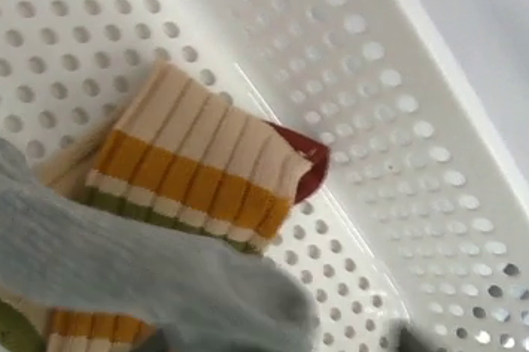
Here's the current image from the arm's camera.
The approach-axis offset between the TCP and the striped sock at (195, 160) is 87 mm.
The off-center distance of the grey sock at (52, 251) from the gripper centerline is 69 mm left.
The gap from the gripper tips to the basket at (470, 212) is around 123 mm.
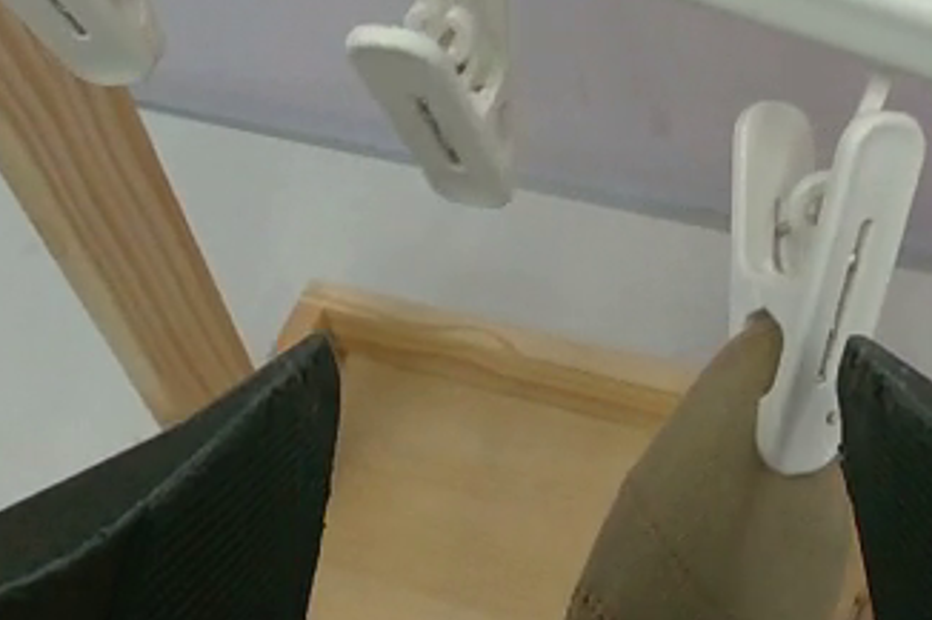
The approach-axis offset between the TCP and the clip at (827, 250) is 13 mm.
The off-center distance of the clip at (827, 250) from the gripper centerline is 34 mm right.
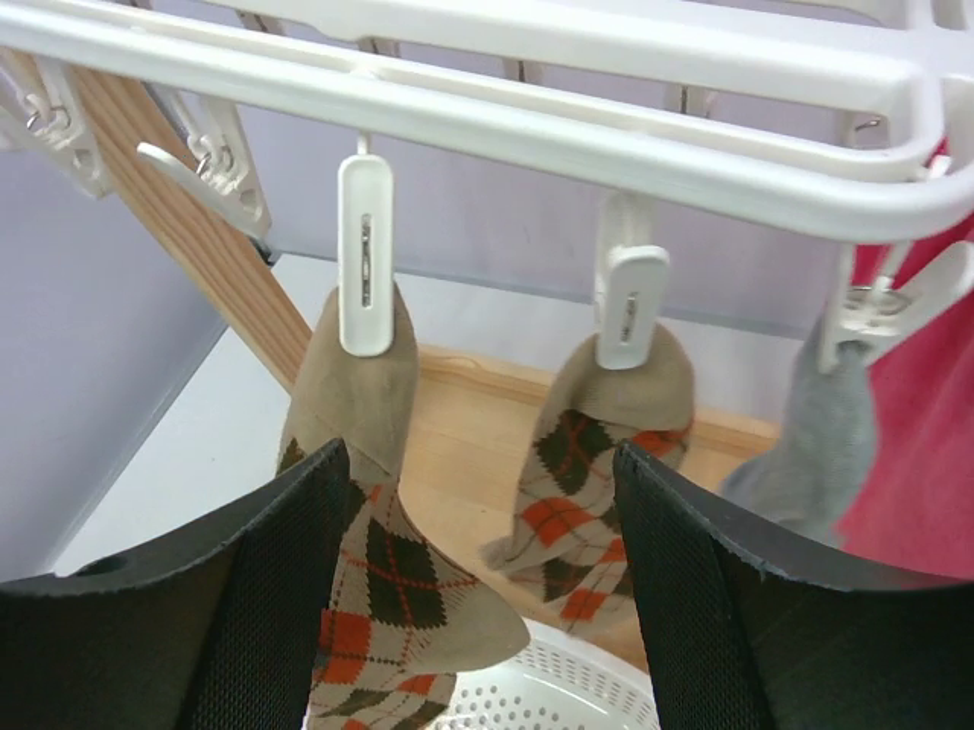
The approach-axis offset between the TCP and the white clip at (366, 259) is 53 mm.
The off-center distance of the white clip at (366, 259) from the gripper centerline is 31 mm left.
